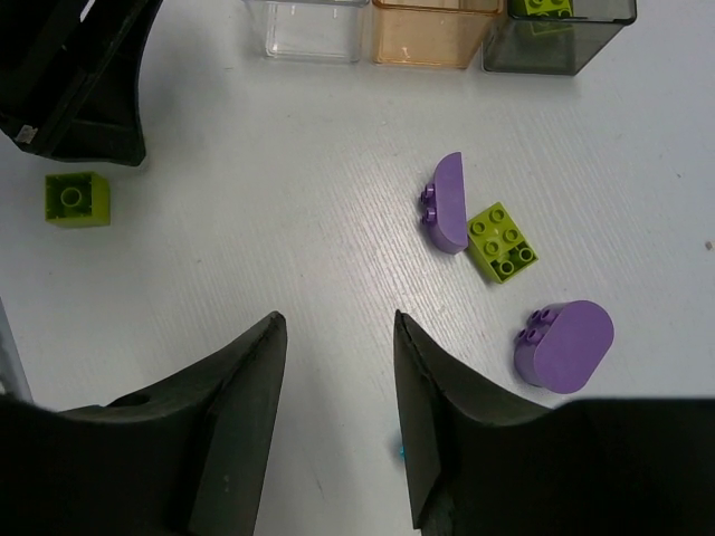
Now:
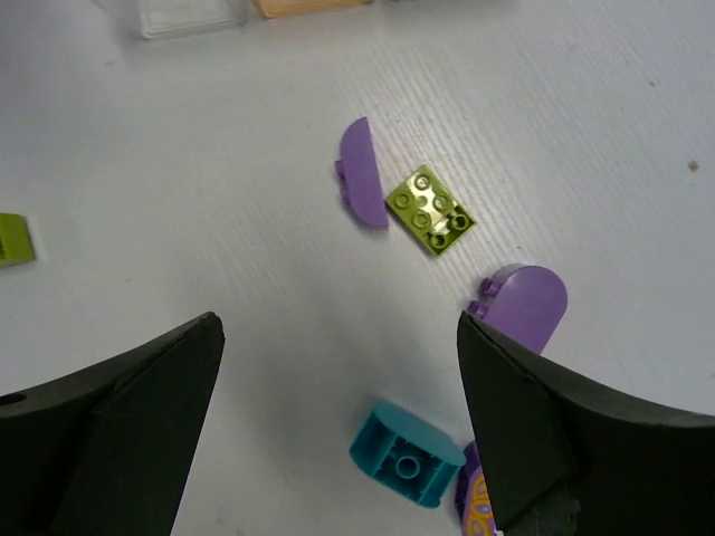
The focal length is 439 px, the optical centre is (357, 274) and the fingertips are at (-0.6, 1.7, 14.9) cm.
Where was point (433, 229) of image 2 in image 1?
[500, 257]
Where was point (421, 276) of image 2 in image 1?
[478, 301]
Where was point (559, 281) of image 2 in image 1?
[607, 318]
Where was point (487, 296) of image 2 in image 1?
[543, 323]
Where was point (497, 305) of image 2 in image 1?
[552, 332]
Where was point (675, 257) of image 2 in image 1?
[692, 318]
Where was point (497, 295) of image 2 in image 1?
[553, 323]
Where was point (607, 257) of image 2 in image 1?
[638, 309]
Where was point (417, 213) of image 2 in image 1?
[489, 241]
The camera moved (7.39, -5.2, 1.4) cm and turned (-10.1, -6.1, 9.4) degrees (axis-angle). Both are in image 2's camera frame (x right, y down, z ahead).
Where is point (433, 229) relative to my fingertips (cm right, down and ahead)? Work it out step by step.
Match in image 1: (500, 257)
Lens distortion: small
With the camera's turn undone = (500, 257) rotated by (10.1, 6.1, -9.4) degrees = (547, 147)
Parallax in x = 547 − 433 = 114 px
Pixels from centre = 547 − 357 = 190 px
Depth = (focal length × move right − pixels from centre × move ahead) ÷ parallax = (439 × 7.39 − 190 × 1.4) ÷ 114 = (3244.21 − 266) ÷ 114 = 2978.21 ÷ 114 = 26.1 cm
Right of the camera = (x − centre x) × depth ÷ focal length = (433 − 357) × 26.1 ÷ 439 = 4.5 cm
Down from the camera = (y − centre y) × depth ÷ focal length = (229 − 274) × 26.1 ÷ 439 = -2.7 cm
From the fingertips = (right, down, depth) − fingertips = (4.5, -2.7, 26.1) − (-0.6, 1.7, 14.9) = (5.1, -4.4, 11.2) cm
Is that point where the fingertips would close? no
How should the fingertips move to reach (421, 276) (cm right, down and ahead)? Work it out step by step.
Match in image 1: (478, 301)
Lens distortion: small
With the camera's turn undone = (478, 301) rotated by (10.1, 6.1, -9.4) degrees = (528, 198)
Parallax in x = 528 − 421 = 107 px
Pixels from centre = 528 − 357 = 171 px
Depth = (focal length × move right − pixels from centre × move ahead) ÷ parallax = (439 × 7.39 − 171 × 1.4) ÷ 107 = (3244.21 − 239.4) ÷ 107 = 3004.81 ÷ 107 = 28.1 cm
Right of the camera = (x − centre x) × depth ÷ focal length = (421 − 357) × 28.1 ÷ 439 = 4.1 cm
Down from the camera = (y − centre y) × depth ÷ focal length = (276 − 274) × 28.1 ÷ 439 = 0.1 cm
From the fingertips = (right, down, depth) − fingertips = (4.1, 0.1, 28.1) − (-0.6, 1.7, 14.9) = (4.7, -1.6, 13.2) cm
Is that point where the fingertips would close? no
